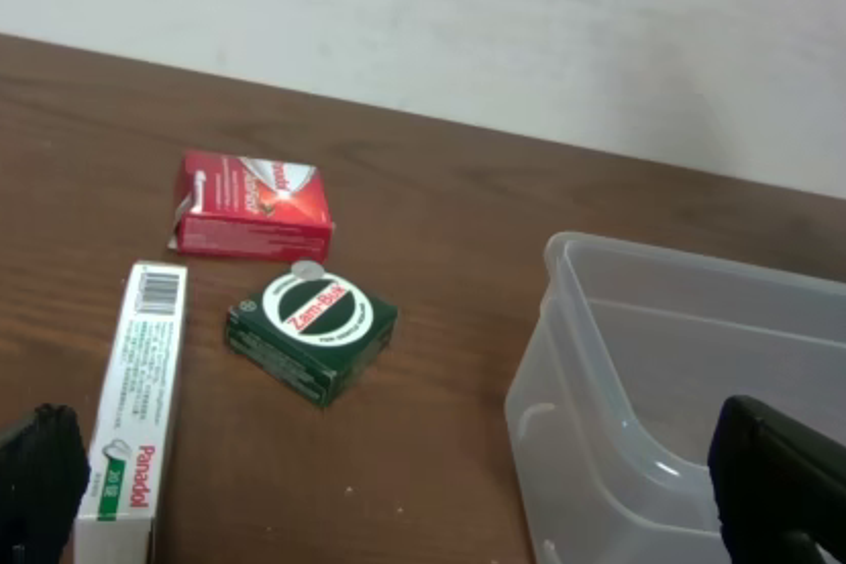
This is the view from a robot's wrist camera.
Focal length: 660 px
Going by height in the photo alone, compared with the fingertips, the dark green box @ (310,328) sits higher.
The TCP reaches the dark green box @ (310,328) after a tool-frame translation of 3.4 cm left, 12.3 cm down and 18.9 cm forward.
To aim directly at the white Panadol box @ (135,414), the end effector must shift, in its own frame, down.
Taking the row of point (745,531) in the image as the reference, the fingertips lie above it.
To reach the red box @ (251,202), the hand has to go left.
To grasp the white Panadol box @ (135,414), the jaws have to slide left.
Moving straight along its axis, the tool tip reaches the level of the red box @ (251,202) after 27.5 cm.
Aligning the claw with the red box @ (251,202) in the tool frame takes 7.6 cm left and 9.8 cm down.
